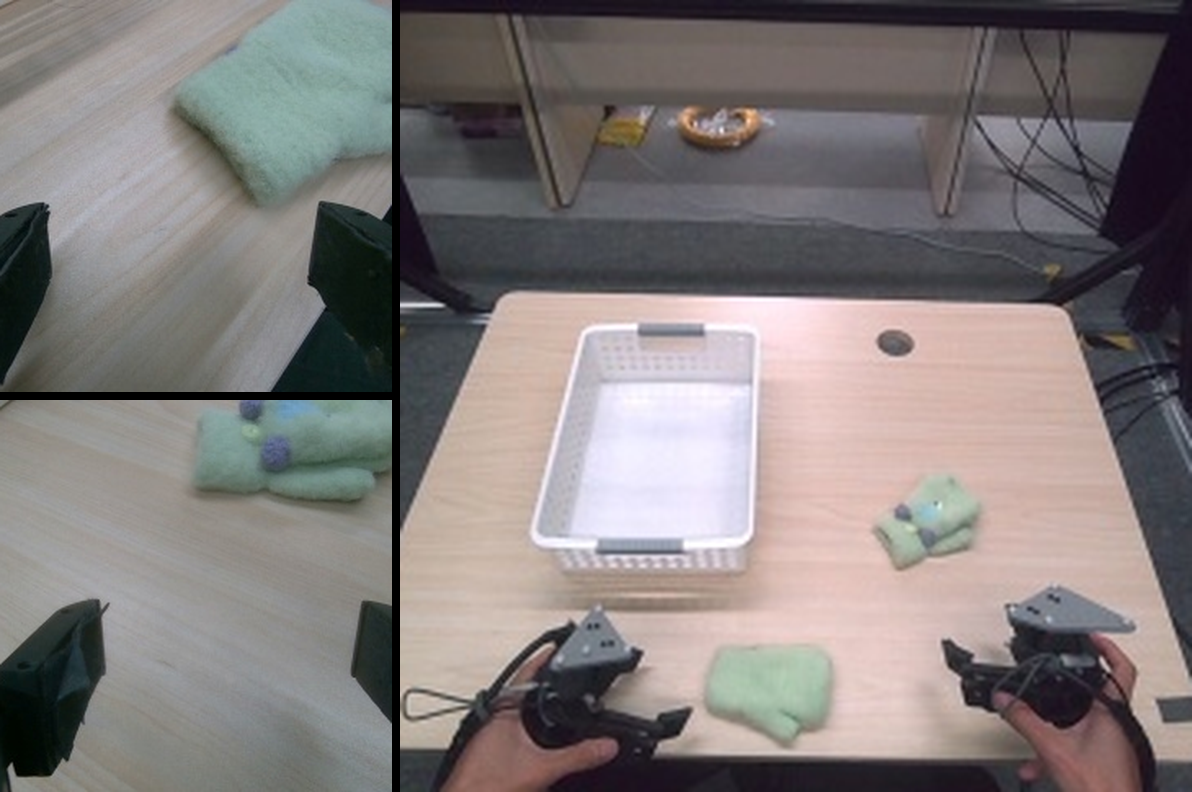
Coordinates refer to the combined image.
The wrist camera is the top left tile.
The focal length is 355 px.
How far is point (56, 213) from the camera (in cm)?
11.1
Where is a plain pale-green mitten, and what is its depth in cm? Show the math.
Pixel: (304, 90)
Edges: (262, 23), (354, 156)
Size in pixels = √((354 - 262)² + (156 - 23)²) = 162 px
Actual size ≈ 7.3 cm
Distance from the camera = focal length · actual size / size in pixels = 355 · 7.3 / 162 = 16.0 cm
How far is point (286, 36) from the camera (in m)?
0.158
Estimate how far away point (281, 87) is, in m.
0.147
